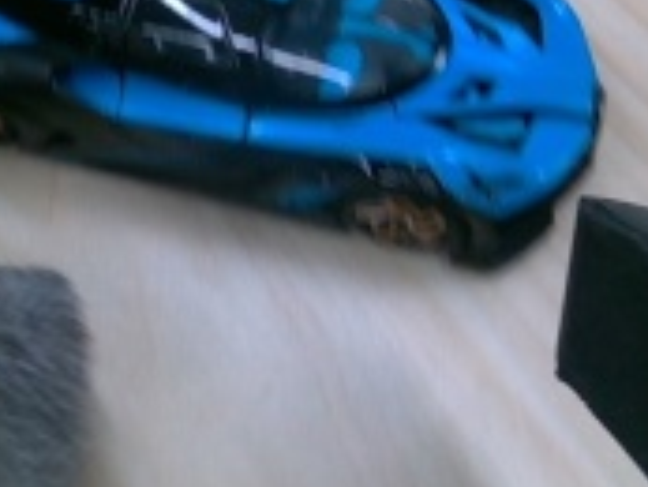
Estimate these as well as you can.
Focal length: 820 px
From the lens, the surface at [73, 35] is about 14.3 cm away.
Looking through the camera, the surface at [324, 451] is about 14.3 cm away.
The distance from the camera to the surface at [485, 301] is 15.6 cm.
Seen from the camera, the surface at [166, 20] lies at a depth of 14.2 cm.
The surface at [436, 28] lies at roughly 15.4 cm from the camera.
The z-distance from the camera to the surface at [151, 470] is 13.9 cm.
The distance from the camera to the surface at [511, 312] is 15.6 cm.
